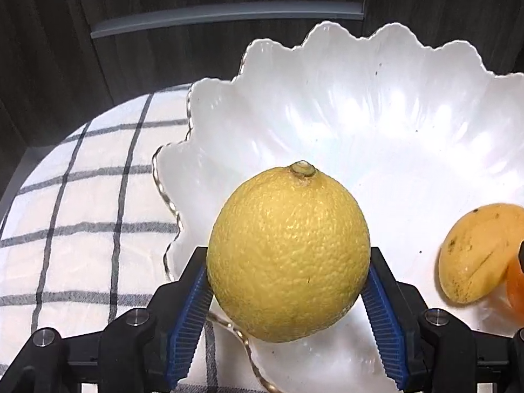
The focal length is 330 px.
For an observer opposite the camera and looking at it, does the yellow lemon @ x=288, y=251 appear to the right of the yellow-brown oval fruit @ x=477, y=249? yes
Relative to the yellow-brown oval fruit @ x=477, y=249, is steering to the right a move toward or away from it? toward
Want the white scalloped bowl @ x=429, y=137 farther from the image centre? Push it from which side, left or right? left
